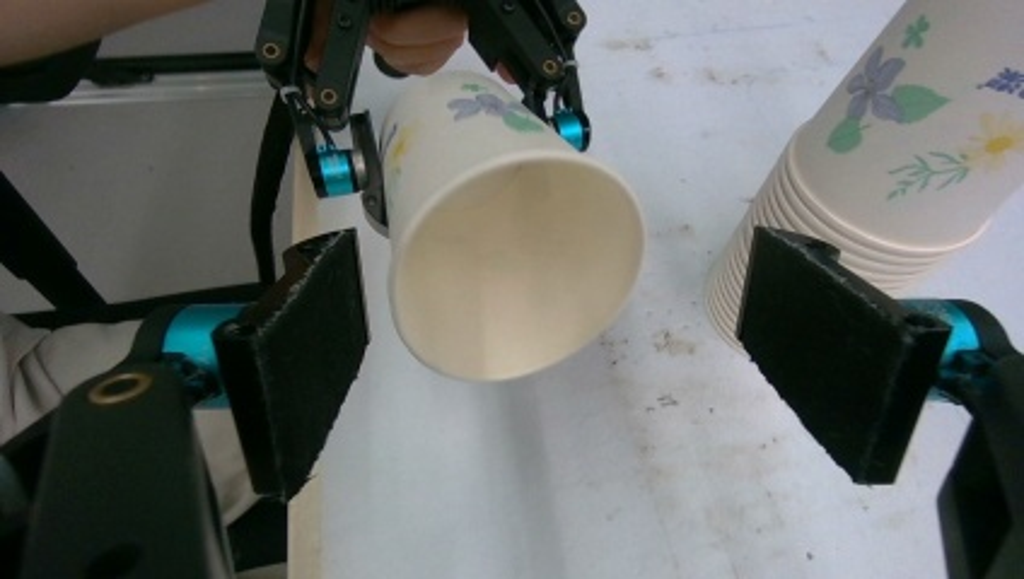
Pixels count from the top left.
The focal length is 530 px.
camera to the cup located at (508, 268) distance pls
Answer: About 17.5 centimetres.
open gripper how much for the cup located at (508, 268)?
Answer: About 6.2 centimetres, judging by the image.
